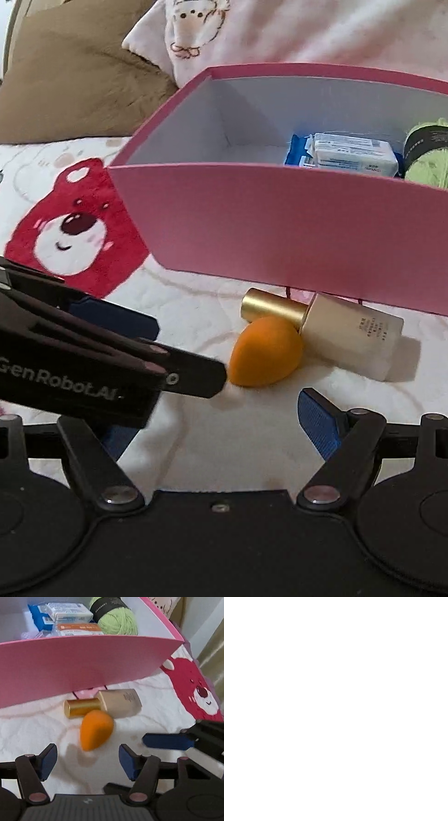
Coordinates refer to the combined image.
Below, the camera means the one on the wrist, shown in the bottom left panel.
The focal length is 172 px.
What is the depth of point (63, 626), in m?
0.255
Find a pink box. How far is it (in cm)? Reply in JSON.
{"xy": [71, 666], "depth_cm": 18.5}
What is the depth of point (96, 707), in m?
0.226
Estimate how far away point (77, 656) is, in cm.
17.0
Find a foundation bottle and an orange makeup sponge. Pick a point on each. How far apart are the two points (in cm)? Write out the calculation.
Foundation bottle: at (103, 705), depth ≈ 22.5 cm
Orange makeup sponge: at (96, 730), depth ≈ 20.0 cm
Offset across the image ≈ 3.2 cm
Depth offset = 22.5 - 20.0 = 2.5 cm
Distance = sqrt(offset across the image^2 + depth offset^2) = sqrt(3.2^2 + 2.5^2) = 4.1 cm
